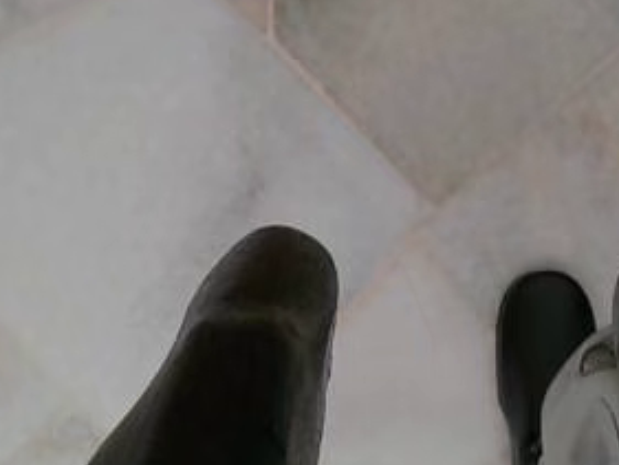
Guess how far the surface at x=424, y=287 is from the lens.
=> 0.637 meters
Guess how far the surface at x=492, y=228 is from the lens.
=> 0.630 meters
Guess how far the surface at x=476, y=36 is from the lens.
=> 0.632 meters
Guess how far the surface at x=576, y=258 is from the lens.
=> 0.622 meters
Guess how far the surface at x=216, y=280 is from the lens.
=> 0.094 meters
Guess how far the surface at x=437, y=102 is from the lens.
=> 0.636 meters
